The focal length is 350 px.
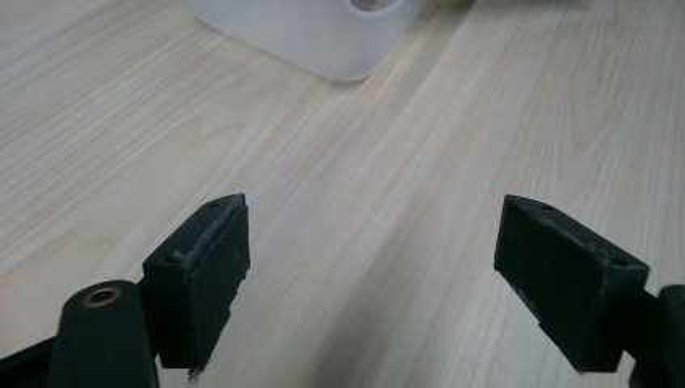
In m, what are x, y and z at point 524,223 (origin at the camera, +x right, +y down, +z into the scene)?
(0.045, 0.007, 0.086)

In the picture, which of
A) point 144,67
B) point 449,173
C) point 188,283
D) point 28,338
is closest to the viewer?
point 188,283

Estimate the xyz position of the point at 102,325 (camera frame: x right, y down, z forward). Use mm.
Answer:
(-38, 21, 55)

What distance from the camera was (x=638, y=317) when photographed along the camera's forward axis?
0.066 m

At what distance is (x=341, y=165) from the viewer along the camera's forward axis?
0.181 meters

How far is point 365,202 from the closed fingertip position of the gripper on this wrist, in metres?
0.058

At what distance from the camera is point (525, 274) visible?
8.7 cm

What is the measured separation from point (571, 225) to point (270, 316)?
0.361 feet

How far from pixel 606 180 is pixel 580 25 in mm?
149

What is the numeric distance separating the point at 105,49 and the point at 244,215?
0.626 feet

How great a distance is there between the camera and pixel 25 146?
0.560 feet

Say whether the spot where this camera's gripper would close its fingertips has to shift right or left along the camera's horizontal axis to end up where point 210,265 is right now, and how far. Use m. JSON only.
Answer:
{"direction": "left", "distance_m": 0.037}

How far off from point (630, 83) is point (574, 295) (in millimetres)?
241

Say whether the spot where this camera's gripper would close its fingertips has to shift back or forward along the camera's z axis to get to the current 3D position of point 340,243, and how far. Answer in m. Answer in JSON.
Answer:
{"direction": "forward", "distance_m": 0.046}

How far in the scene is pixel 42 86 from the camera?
19.1 cm

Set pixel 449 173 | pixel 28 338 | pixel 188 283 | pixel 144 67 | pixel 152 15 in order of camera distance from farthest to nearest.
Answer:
pixel 152 15 > pixel 144 67 > pixel 449 173 > pixel 28 338 > pixel 188 283

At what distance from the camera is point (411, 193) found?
176mm

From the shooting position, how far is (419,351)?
139 millimetres

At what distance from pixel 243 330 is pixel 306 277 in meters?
0.032

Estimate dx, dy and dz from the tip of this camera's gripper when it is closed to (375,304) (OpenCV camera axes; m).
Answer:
(0.004, 0.039, 0.033)

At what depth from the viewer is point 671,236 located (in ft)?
0.577

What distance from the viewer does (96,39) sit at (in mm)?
213

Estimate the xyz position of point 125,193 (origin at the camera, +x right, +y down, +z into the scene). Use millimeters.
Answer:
(-101, -1, 162)

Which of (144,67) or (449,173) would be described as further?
(144,67)

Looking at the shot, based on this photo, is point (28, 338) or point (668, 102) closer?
point (28, 338)

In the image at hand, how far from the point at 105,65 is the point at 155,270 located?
7.67 inches
